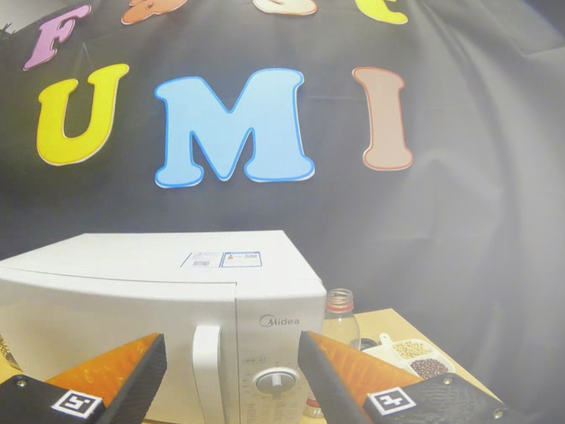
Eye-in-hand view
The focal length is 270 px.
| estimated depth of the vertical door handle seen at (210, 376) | 171 millimetres |
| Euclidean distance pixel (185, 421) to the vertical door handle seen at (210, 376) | 137 millimetres |
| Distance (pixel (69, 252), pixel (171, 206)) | 305 millimetres |
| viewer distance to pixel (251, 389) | 200 millimetres |
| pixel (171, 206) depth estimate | 573 millimetres |
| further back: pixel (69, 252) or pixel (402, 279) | Pixel (402, 279) |
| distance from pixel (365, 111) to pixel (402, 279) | 454 millimetres |
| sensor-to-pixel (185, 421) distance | 206 millimetres |
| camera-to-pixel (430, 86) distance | 570 millimetres |
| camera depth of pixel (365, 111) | 583 millimetres |
